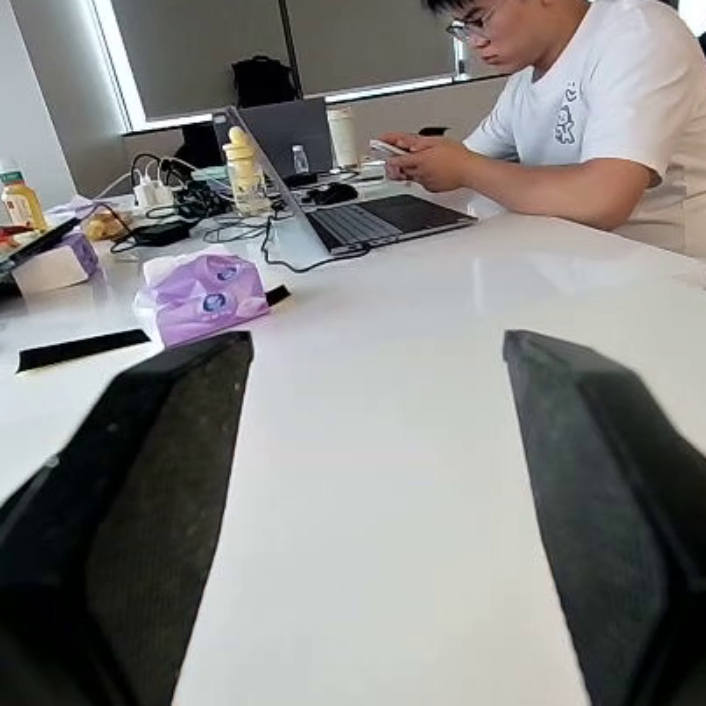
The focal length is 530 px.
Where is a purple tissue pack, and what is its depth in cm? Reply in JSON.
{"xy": [209, 293], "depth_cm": 53.2}
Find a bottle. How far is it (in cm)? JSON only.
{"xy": [18, 198], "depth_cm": 109.0}
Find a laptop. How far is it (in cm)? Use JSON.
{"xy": [358, 225], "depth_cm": 87.2}
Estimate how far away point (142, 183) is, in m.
1.293
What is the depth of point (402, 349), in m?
0.452
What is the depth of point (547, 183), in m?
0.782
